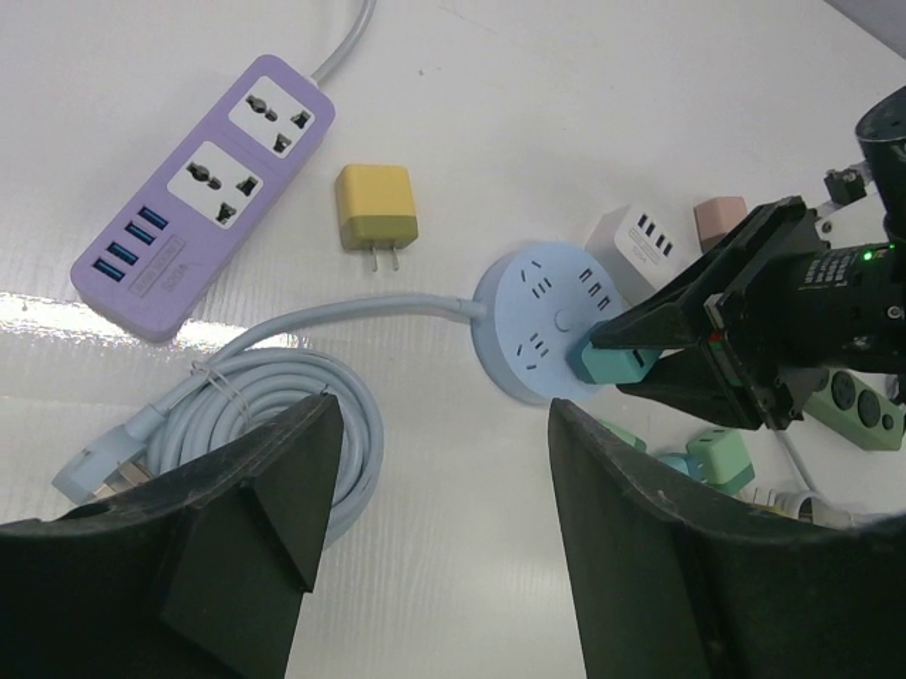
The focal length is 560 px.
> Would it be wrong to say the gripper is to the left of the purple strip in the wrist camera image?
yes
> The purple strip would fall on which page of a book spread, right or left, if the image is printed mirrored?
right
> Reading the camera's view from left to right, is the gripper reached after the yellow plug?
yes
